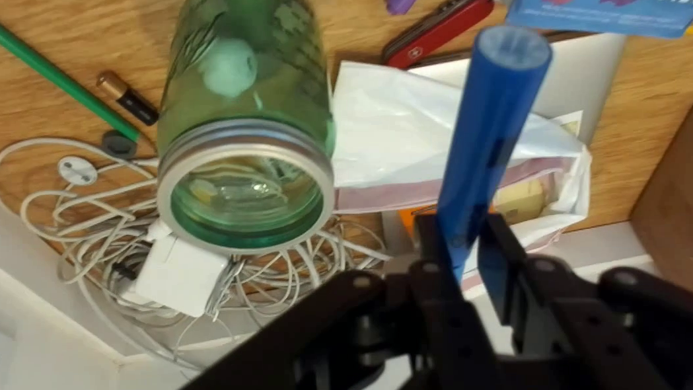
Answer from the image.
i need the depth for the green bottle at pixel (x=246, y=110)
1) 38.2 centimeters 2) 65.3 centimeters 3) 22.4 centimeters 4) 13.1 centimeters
3)
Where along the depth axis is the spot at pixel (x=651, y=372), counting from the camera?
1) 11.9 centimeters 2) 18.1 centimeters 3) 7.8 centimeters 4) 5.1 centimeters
3)
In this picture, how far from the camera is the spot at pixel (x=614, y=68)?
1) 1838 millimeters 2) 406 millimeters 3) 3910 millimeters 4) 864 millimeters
2)
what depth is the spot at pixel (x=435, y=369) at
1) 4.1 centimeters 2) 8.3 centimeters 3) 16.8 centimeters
2)
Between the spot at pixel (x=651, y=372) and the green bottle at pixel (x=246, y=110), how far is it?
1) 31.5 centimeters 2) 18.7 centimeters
2)
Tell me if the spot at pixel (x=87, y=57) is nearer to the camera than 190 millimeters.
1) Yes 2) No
2)
